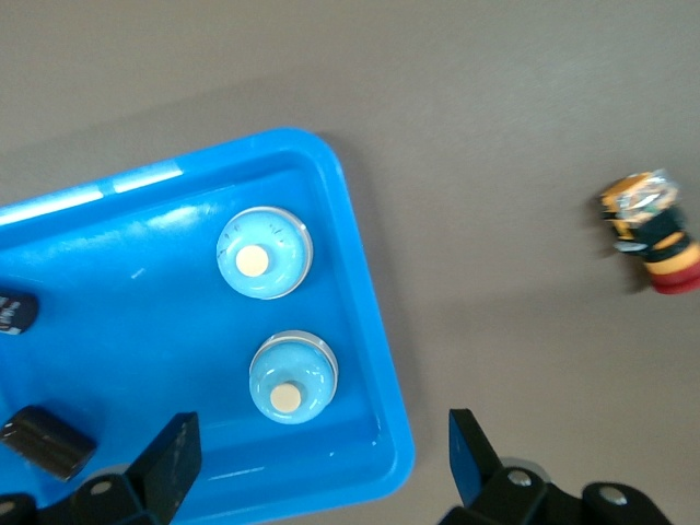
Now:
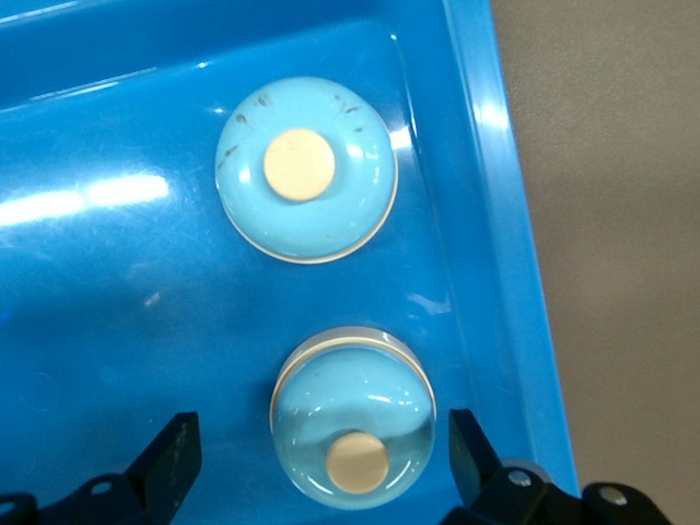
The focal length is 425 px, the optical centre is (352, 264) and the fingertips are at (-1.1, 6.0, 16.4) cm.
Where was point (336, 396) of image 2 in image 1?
[277, 366]
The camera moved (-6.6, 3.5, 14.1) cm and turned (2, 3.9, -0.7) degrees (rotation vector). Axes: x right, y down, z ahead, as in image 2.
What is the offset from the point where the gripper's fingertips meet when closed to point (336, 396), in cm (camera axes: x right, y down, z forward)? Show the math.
Same point in image 1: (277, 366)
Lens distortion: small
With the camera's turn undone = (277, 366) rotated by (-2, -3.9, 0.7) degrees = (245, 382)
Shift in x = 245 − 336 = -91 px
Pixels from centre = 245 − 352 = -107 px
Depth = (focal length × move right − pixels from centre × move ahead) ÷ shift = (425 × (-6.6) − (-107) × 14.1) ÷ (-91) = (-2805 − (-1508.7)) ÷ (-91) = -1296.3 ÷ (-91) = 14.2 cm
Right of the camera = (x − centre x) × depth ÷ focal length = (336 − 352) × 14.2 ÷ 425 = -0.5 cm
Down from the camera = (y − centre y) × depth ÷ focal length = (396 − 264) × 14.2 ÷ 425 = 4.4 cm
Offset = (right, down, depth) − fingertips = (-0.5, 4.4, 14.2) − (-1.1, 6.0, 16.4) = (0.6, -1.6, -2.2) cm
Would the fingertips close on that exact spot? maybe
